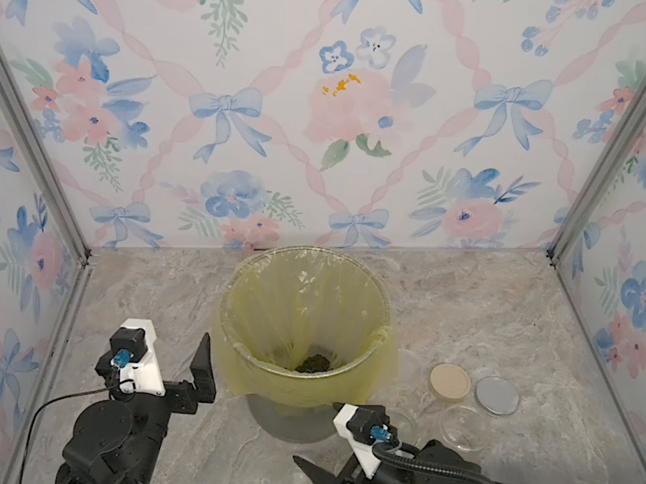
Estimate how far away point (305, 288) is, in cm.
87.4
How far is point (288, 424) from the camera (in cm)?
95.2
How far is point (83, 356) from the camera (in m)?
1.05
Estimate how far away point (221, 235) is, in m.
1.24
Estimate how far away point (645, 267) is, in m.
0.97
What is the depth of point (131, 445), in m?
0.49
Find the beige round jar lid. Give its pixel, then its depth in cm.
(448, 381), 99.2 cm
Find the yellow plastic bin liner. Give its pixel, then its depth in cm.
(323, 315), 89.6 cm
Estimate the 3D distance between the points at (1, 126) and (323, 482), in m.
0.88
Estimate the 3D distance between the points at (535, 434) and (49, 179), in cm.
111.4
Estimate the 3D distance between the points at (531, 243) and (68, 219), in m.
1.15
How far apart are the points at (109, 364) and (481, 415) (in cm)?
69.3
